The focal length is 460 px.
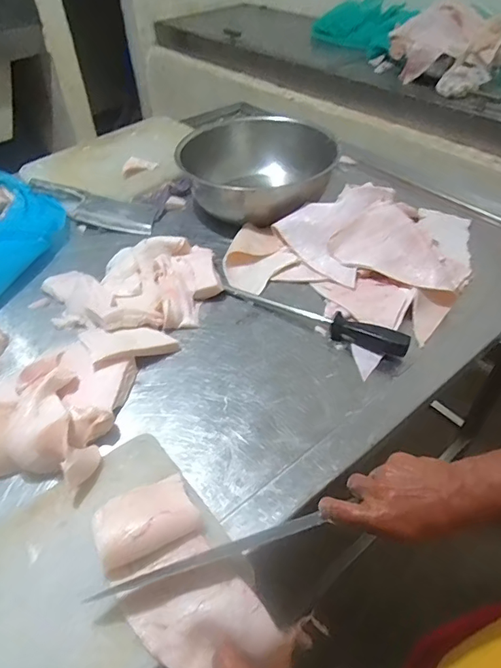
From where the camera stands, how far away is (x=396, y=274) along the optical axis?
76.9 centimetres

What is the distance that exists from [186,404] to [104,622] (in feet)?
0.911

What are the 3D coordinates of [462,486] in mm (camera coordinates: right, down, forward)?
(191, 138, 416)

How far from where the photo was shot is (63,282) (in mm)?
830

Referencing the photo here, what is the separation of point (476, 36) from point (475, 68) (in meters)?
0.102

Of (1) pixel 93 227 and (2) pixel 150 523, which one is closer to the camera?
(2) pixel 150 523

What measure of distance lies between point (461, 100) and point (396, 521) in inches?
55.61

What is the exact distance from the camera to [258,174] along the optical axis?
3.586 feet

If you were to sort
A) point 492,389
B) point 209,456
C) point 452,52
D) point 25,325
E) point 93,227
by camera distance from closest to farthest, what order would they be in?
1. point 209,456
2. point 25,325
3. point 93,227
4. point 452,52
5. point 492,389

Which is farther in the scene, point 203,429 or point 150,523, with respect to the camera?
point 203,429

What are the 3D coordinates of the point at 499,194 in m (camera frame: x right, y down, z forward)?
(0.758, -0.425, 1.401)

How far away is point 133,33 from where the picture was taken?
2280 mm

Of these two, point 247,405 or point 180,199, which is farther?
point 180,199

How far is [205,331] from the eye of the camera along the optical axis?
0.750m

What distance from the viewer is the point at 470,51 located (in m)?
1.430

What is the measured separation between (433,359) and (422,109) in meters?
1.109

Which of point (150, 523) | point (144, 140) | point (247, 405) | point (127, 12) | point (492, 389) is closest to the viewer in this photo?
point (150, 523)

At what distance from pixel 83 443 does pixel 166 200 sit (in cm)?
60.9

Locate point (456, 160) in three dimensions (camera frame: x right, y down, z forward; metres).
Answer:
(0.640, -0.540, 1.432)

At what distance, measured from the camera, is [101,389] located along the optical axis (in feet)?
2.119

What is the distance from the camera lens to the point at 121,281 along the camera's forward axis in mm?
810

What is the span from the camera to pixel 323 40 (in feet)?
6.256

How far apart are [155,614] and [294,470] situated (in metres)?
0.212
